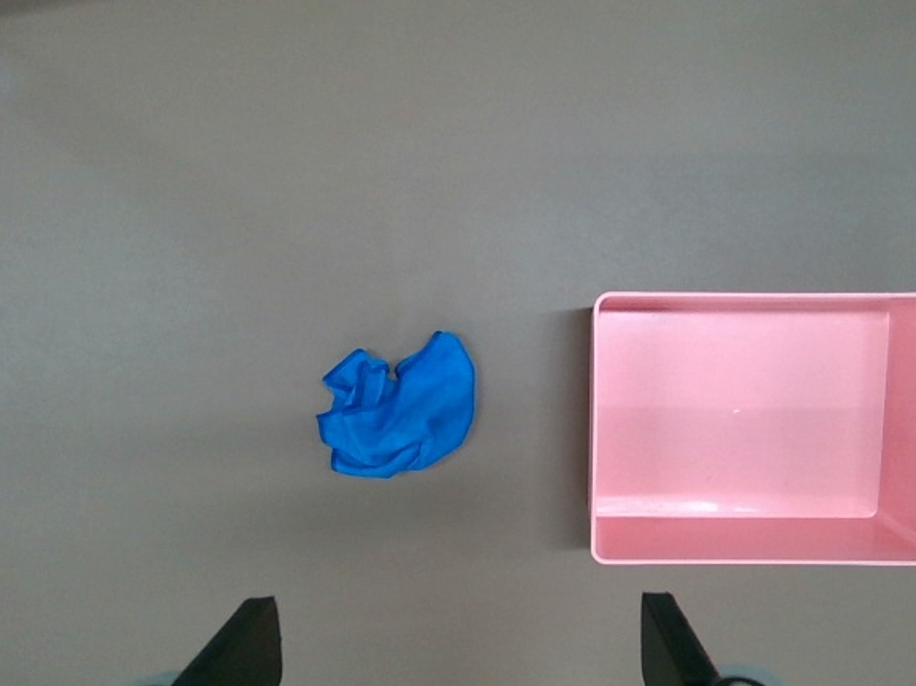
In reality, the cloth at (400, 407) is 16 cm wide.
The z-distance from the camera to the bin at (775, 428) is 63 cm.
